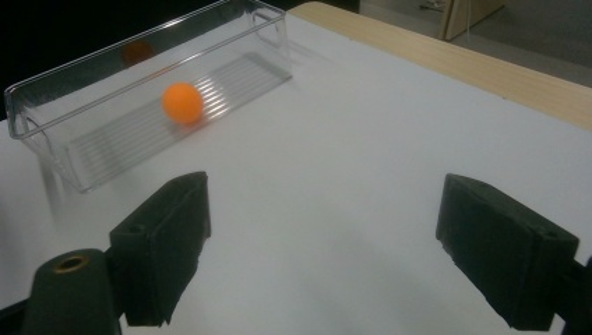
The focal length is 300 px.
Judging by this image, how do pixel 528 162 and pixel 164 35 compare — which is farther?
pixel 164 35

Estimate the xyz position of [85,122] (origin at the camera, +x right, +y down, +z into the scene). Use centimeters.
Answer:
(-17.1, -3.7, 24.6)

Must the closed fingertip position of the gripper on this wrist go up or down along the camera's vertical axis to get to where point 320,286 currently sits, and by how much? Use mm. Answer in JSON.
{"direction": "down", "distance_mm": 71}

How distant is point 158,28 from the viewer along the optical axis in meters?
0.33

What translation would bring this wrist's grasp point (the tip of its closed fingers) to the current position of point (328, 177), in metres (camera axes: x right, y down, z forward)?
(0.019, 0.002, 0.142)

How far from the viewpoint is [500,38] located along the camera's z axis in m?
1.51

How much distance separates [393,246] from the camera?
0.683ft

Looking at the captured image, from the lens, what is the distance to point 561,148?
244mm

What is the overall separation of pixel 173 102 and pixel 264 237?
0.15m

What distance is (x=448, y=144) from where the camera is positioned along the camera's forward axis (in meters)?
0.26

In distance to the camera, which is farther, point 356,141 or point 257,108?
point 257,108

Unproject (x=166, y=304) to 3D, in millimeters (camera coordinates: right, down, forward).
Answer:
(-29, 32, 69)

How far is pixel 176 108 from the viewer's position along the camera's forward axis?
0.942ft

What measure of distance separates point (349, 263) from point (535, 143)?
0.626ft

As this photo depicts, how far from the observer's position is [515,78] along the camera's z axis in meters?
0.34

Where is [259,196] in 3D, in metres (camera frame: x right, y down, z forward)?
(-0.030, 0.024, 0.251)

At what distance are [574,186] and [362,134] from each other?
0.16 meters

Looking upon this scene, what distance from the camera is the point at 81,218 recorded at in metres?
0.26

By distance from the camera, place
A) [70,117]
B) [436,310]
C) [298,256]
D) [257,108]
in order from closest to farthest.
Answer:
1. [436,310]
2. [298,256]
3. [70,117]
4. [257,108]

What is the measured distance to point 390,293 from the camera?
18.8 cm

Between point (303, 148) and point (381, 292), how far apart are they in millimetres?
140

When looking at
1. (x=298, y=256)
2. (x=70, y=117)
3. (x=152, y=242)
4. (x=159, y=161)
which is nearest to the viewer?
(x=152, y=242)

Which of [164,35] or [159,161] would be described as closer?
[159,161]

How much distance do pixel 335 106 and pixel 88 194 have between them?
249 millimetres

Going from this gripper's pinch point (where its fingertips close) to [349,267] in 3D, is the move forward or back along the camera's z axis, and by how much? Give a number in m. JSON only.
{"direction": "forward", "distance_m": 0.090}

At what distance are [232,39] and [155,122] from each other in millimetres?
106

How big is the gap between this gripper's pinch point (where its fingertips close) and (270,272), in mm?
118
